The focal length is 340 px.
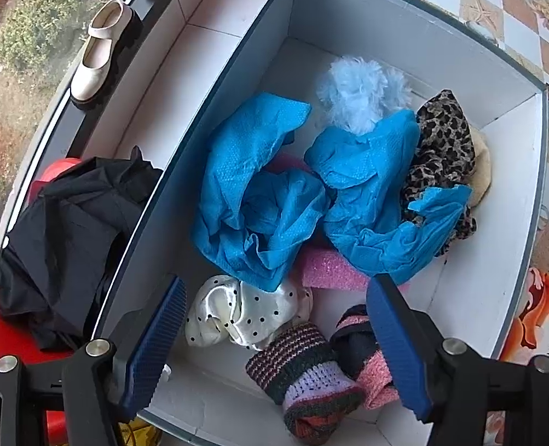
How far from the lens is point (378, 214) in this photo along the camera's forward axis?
17.3 cm

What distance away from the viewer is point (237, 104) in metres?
0.21

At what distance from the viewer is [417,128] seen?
172mm

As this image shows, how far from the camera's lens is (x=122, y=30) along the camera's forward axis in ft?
1.87

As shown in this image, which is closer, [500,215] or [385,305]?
[385,305]

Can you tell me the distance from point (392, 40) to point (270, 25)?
96 mm

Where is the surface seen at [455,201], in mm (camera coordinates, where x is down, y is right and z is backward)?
(-10, 98, -163)

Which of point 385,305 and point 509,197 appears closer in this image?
point 385,305

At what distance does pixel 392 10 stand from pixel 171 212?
0.633 ft

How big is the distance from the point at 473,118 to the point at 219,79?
0.750 ft

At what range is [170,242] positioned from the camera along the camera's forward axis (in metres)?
0.20

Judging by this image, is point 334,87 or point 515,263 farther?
point 334,87

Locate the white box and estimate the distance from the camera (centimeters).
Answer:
[442, 39], 18.8 centimeters

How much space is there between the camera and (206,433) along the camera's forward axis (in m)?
0.14

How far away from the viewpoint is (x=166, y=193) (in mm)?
154

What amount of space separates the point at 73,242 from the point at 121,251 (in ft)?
0.23

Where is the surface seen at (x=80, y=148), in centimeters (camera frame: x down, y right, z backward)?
(-15.2, -41.8, -62.4)

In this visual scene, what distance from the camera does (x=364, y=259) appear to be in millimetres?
174
